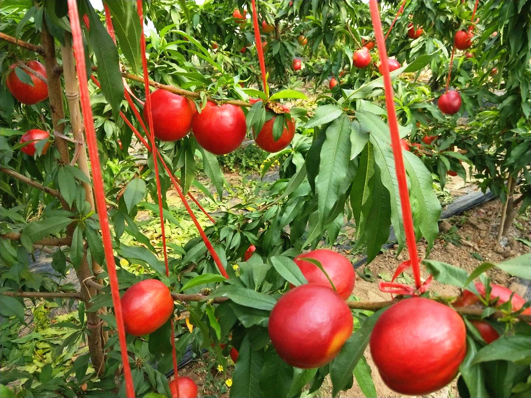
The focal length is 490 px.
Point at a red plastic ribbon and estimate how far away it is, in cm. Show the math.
Pixel: (450, 67)
Endpoints: (446, 91), (454, 40)
Apparent size = sqrt((454 - 446)^2 + (91 - 40)^2) = 52 px
Actual size ≈ 16.6 cm
Distance = focal length * actual size / apparent size = 490 * 16.6 / 52 = 156.4 cm
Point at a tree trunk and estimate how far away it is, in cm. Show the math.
Pixel: (65, 160)
Endpoints: (43, 20), (99, 372)
Apparent size = sqrt((99 - 43)^2 + (372 - 20)^2) = 356 px
Actual size ≈ 52.4 cm
Distance = focal length * actual size / apparent size = 490 * 52.4 / 356 = 72.1 cm
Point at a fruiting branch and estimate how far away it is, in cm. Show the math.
Pixel: (183, 91)
Endpoints: (121, 74), (251, 105)
Apparent size = sqrt((251 - 121)^2 + (105 - 74)^2) = 134 px
Actual size ≈ 18.2 cm
Distance = focal length * actual size / apparent size = 490 * 18.2 / 134 = 66.6 cm
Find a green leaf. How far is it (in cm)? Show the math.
Pixel: (389, 183)
Endpoints: (375, 135), (403, 244)
Apparent size = sqrt((403 - 375)^2 + (244 - 135)^2) = 113 px
Actual size ≈ 13.6 cm
Distance = focal length * actual size / apparent size = 490 * 13.6 / 113 = 59.0 cm
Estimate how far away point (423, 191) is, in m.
0.608
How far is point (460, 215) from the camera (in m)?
2.138
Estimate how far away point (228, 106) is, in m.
0.677
